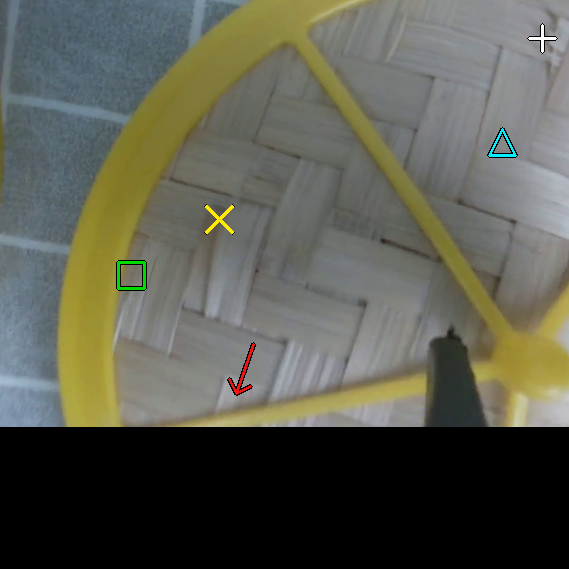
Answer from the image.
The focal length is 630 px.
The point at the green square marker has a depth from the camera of 17.0 centimetres.
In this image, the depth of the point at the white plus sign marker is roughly 17.4 centimetres.
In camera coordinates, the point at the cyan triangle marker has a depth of 17.1 centimetres.
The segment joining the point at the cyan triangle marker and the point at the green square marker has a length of 10.7 centimetres.
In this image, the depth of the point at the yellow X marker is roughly 17.1 centimetres.
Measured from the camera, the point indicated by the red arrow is 16.6 centimetres away.
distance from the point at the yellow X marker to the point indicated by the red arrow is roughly 4.7 centimetres
